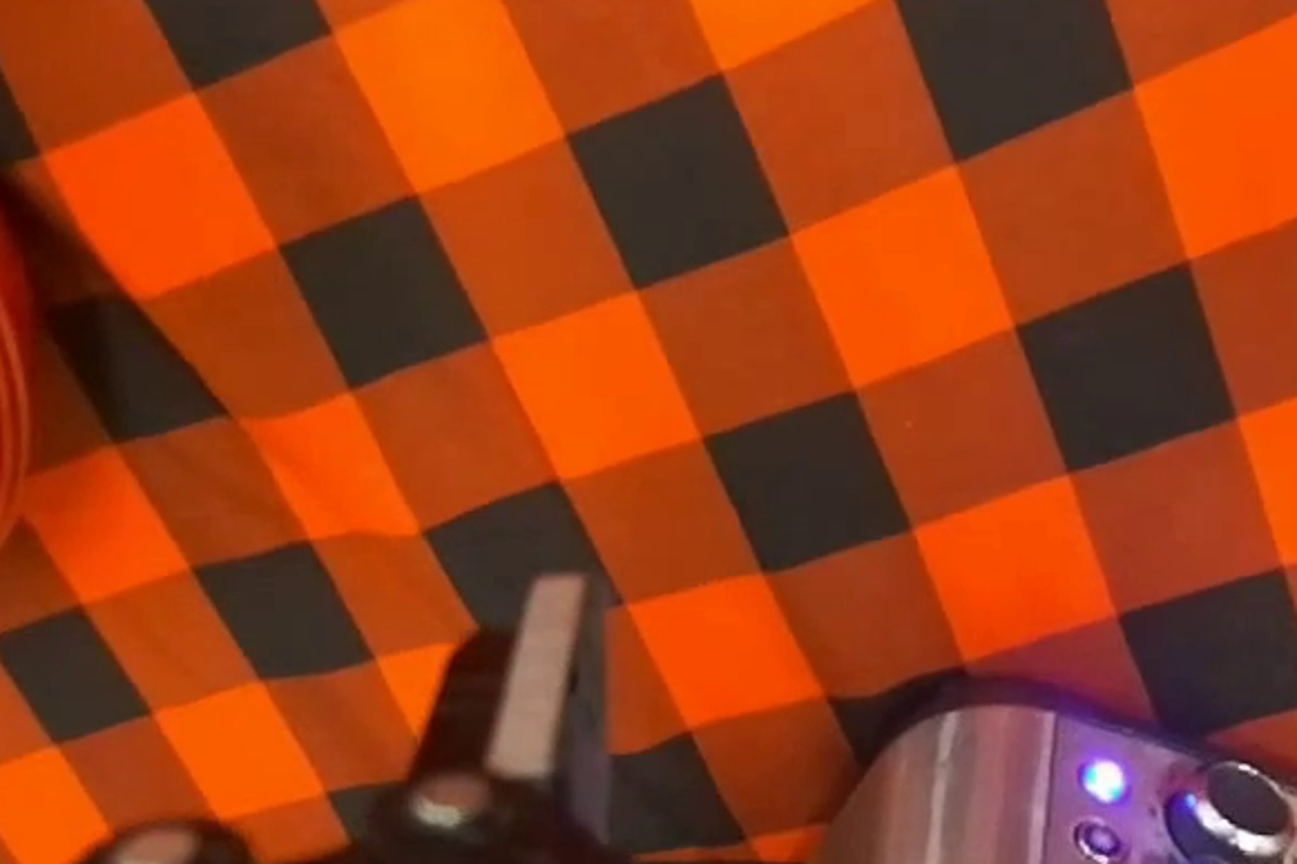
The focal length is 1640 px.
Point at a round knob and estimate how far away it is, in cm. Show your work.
Pixel: (1231, 816)
Opposite edges: (1168, 802), (1294, 824)
Apparent span = sqrt((1294 - 1168)^2 + (824 - 802)^2) = 128 px
Physical span ≈ 2.6 cm
Depth = focal length * physical span / apparent span = 1640 * 2.6 / 128 = 33.3 cm
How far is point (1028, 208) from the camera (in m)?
0.35
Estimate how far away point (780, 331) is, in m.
0.38
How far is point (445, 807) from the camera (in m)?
0.11
